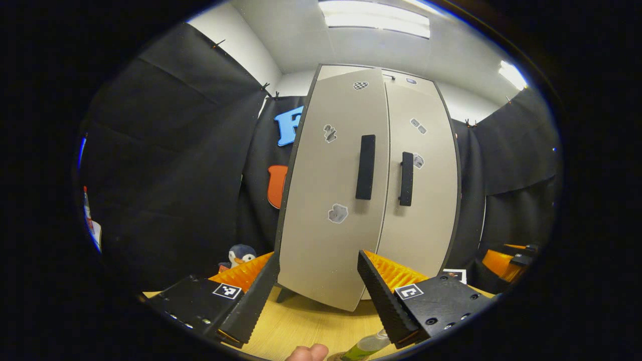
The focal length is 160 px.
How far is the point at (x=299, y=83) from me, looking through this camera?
71.1in
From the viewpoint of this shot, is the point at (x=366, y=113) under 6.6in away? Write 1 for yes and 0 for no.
0
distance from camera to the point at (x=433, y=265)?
12.7in
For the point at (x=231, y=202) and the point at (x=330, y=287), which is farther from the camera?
The point at (x=231, y=202)
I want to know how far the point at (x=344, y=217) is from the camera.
14.4in
